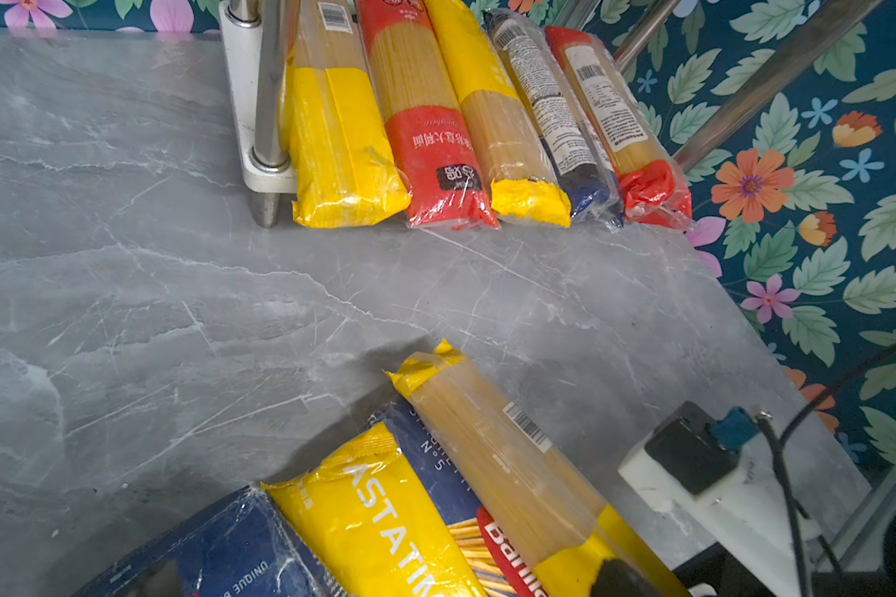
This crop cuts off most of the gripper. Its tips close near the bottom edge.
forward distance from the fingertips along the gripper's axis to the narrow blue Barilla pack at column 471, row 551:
5.2 in.
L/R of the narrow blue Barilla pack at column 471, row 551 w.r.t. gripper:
Right.
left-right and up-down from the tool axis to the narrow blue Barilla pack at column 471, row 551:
2.0 in to the right, 6.3 in down.
